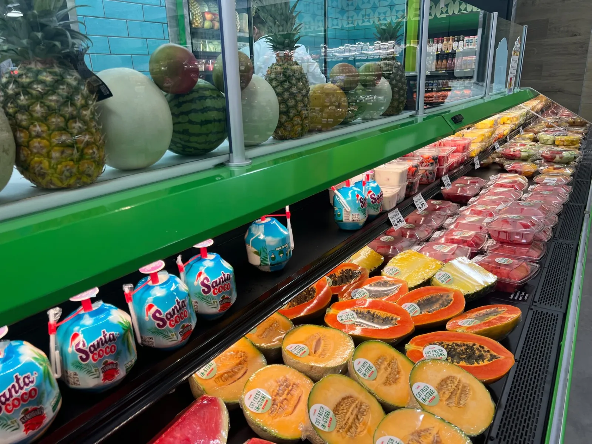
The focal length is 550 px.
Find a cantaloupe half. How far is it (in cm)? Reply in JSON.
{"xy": [452, 395], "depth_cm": 102.3}
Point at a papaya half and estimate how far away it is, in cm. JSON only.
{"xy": [464, 353], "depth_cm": 114.2}
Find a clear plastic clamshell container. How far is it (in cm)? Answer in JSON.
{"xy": [508, 271], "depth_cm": 149.6}
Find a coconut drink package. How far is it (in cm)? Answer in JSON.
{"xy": [91, 344], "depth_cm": 78.8}
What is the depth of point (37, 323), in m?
0.898
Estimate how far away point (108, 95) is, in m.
0.732
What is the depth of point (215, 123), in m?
0.855
